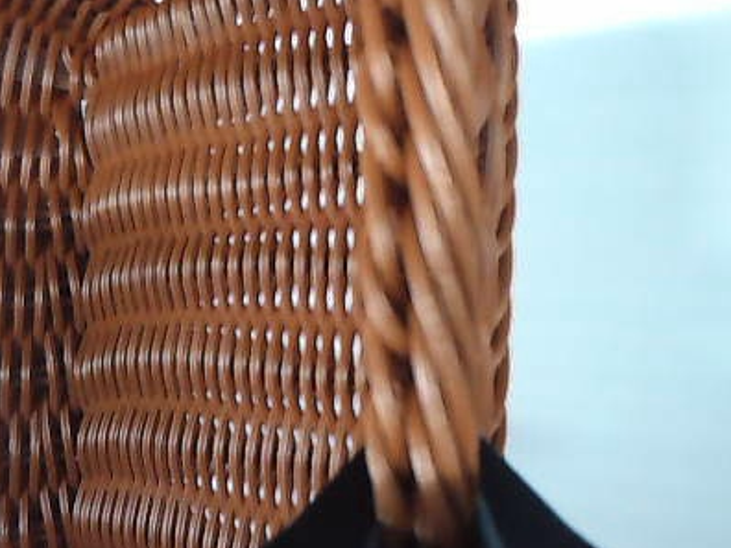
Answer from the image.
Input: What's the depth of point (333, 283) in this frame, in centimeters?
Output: 20.9 centimeters
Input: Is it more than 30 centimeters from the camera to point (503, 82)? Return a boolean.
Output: false
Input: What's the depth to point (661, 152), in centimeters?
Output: 33.3 centimeters
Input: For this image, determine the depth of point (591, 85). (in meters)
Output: 0.361 meters
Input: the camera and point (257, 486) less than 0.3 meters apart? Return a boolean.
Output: true
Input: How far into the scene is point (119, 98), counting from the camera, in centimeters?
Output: 26.8 centimeters
